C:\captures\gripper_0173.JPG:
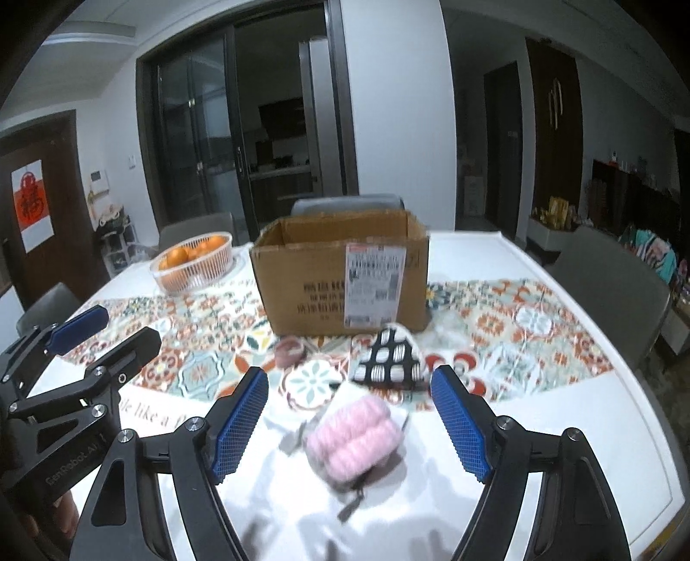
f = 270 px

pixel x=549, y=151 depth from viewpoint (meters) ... 1.682
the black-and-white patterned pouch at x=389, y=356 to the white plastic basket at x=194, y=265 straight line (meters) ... 0.496
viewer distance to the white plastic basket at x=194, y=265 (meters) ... 0.546
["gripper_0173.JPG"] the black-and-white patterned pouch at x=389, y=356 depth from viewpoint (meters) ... 0.301
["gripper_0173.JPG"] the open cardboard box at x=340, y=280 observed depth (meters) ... 0.341
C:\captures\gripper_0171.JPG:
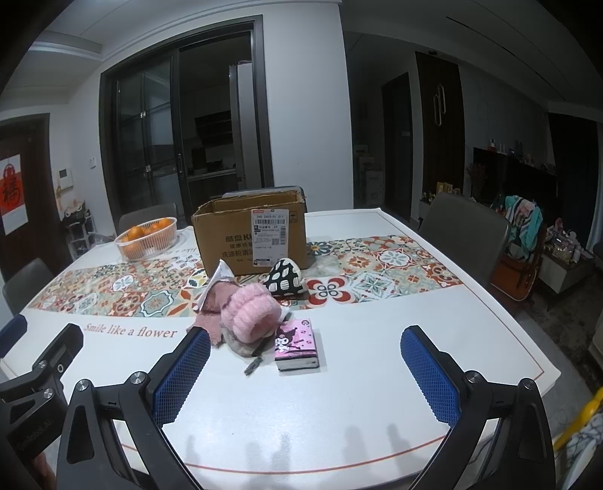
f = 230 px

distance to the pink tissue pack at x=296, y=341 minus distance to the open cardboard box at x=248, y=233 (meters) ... -0.169
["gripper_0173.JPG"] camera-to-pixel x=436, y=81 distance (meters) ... 1.052
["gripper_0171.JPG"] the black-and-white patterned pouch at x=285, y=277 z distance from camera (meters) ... 0.402
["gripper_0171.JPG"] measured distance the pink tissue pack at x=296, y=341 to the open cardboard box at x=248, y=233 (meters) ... 0.253
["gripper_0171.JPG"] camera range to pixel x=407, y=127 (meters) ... 2.460
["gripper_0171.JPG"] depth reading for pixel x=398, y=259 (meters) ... 0.521
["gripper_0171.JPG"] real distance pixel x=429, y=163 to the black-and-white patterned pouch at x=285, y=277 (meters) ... 2.659
